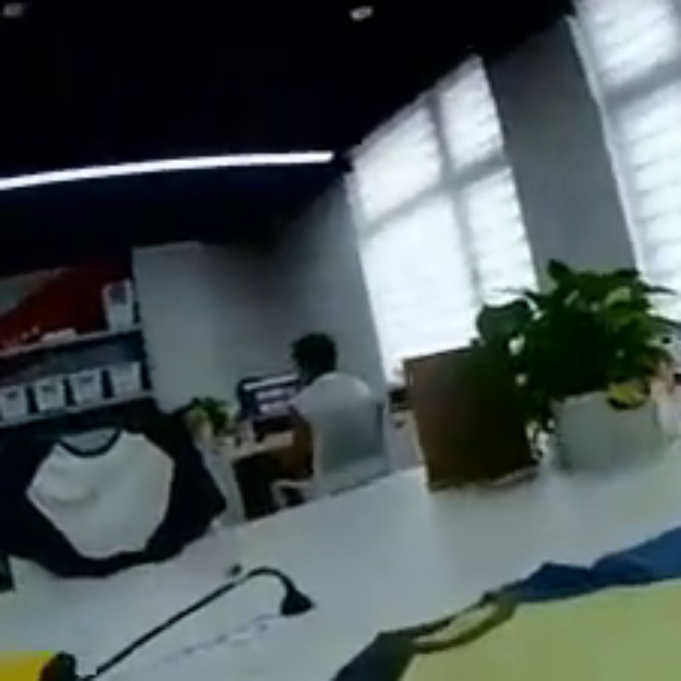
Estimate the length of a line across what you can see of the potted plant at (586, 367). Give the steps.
Actual size ≈ 29.5 cm
Edges: (524, 408), (661, 320)
Size in the image = √((661 - 524)² + (408 - 320)²) = 163 px
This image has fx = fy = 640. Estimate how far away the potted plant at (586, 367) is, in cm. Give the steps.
Distance = focal length · actual size / size in the image = 640 · 29.5 / 163 = 115.8 cm
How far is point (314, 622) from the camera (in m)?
0.63
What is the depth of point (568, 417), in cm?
111.4
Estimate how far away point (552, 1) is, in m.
2.80
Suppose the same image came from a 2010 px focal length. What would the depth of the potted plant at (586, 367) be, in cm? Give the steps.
Distance = focal length · actual size / size in the image = 2010 · 29.5 / 163 = 363.8 cm
